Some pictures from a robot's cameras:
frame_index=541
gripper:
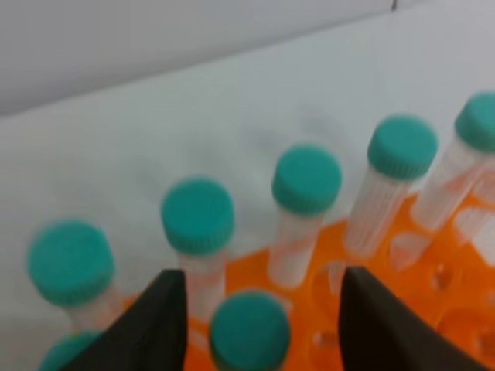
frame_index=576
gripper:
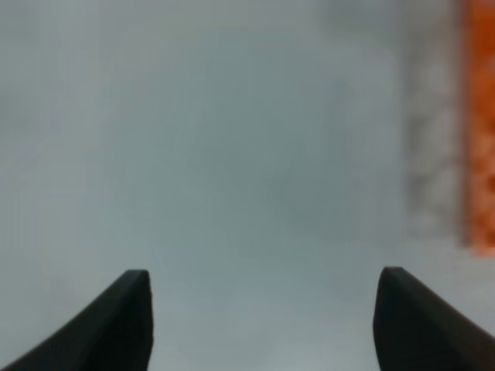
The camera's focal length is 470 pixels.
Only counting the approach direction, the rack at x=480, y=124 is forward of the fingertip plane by 182 mm.
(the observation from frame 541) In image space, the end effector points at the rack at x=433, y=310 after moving down.
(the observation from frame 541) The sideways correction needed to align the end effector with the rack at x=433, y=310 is 86 mm to the right.
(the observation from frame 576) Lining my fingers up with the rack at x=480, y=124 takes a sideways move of 138 mm to the right.
